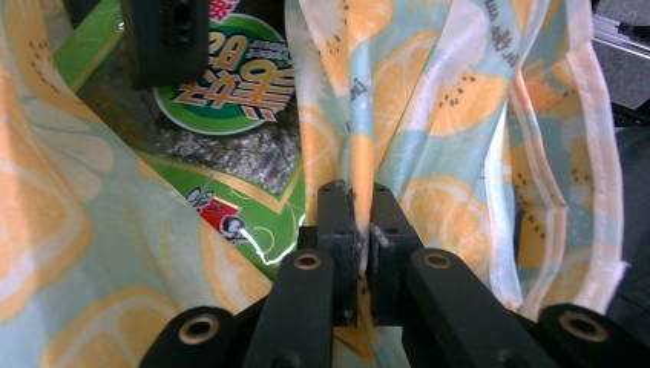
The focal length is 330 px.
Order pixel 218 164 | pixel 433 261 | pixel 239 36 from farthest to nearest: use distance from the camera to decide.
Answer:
pixel 239 36
pixel 218 164
pixel 433 261

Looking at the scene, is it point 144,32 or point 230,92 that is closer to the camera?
point 144,32

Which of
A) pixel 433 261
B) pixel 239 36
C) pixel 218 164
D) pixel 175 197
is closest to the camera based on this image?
pixel 433 261

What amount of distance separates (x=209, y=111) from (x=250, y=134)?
0.019m

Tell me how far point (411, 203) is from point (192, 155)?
81mm

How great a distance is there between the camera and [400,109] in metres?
0.124

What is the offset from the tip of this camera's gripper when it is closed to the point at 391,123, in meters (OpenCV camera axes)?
(0.015, -0.030, 0.010)

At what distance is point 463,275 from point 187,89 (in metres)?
0.120

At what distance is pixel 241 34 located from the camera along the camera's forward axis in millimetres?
146

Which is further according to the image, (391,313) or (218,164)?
(218,164)

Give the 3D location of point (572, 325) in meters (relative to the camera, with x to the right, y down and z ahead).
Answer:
(0.040, 0.023, 0.053)

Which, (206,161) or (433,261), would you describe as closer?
(433,261)

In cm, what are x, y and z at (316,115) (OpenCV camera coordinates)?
(-0.3, -2.2, 10.9)

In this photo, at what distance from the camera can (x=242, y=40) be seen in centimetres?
14.6

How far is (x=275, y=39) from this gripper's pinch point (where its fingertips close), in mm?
85

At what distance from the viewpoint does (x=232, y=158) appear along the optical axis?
0.406ft

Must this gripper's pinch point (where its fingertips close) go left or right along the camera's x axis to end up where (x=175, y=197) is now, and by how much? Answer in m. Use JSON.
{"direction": "left", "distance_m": 0.055}

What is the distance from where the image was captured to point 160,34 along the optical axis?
0.085 meters

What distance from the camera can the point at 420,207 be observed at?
10.3 centimetres

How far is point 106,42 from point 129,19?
0.073 meters

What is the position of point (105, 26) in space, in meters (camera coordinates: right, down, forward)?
(-0.094, -0.067, 0.140)

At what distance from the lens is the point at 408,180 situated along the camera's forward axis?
106mm

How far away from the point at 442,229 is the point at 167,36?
9.4 centimetres

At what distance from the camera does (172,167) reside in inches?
4.79

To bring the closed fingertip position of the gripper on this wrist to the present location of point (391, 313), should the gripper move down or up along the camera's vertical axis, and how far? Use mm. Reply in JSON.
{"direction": "down", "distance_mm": 22}

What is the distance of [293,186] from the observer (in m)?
0.105

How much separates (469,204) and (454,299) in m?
0.058
